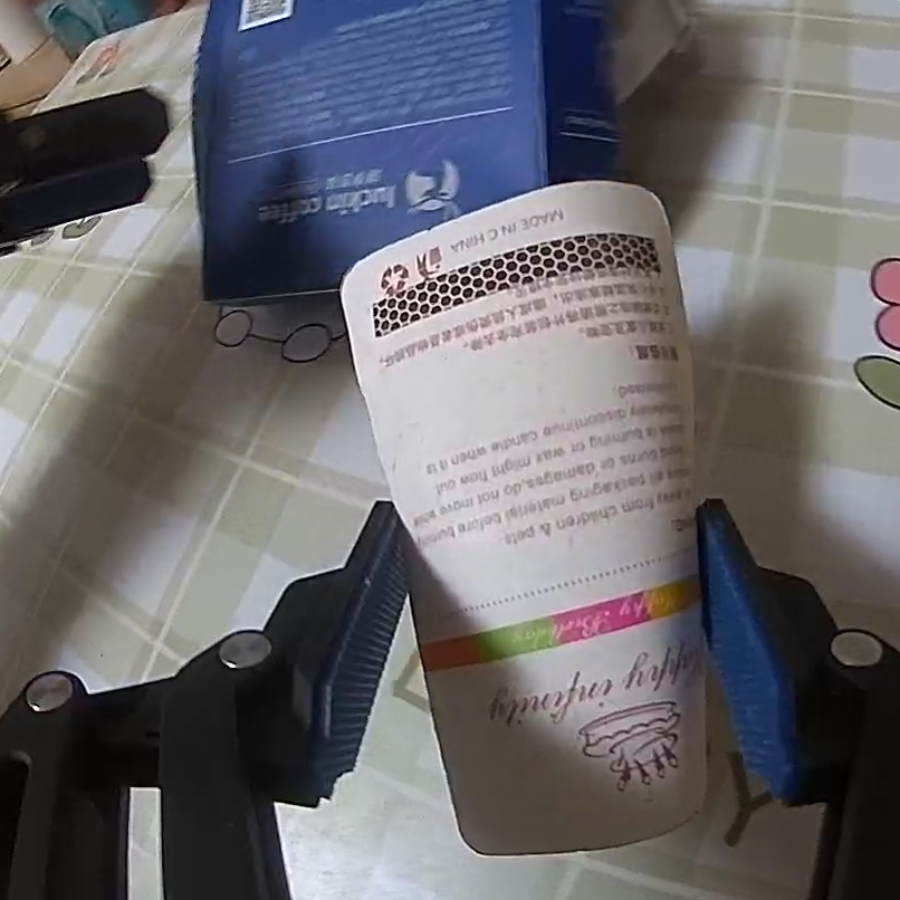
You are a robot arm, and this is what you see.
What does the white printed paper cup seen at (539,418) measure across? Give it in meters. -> The white printed paper cup seen at (539,418) has a width of 0.046 meters.
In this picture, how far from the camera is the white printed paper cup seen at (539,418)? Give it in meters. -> The z-distance from the camera to the white printed paper cup seen at (539,418) is 0.106 meters.
